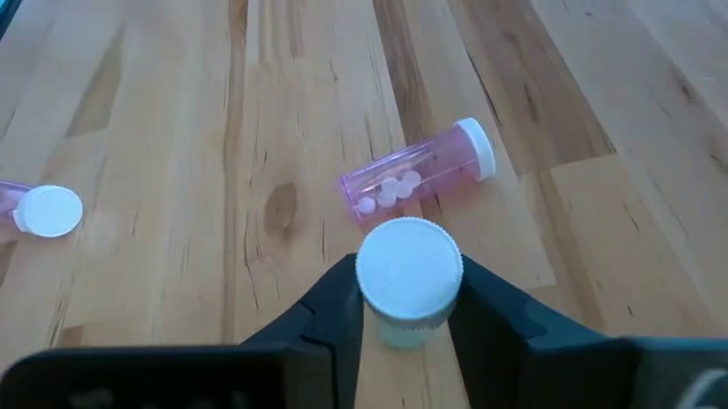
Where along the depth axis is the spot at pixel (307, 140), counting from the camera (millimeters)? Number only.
196
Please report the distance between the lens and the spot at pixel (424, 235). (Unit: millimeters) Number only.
90
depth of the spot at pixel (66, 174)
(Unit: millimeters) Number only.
220
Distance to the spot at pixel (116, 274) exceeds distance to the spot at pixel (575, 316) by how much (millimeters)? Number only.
46
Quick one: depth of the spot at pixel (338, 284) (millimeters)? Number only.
83
